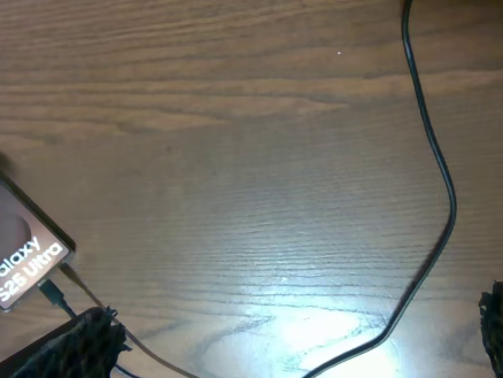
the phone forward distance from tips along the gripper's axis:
235 millimeters.
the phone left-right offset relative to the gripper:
276 millimeters to the left.
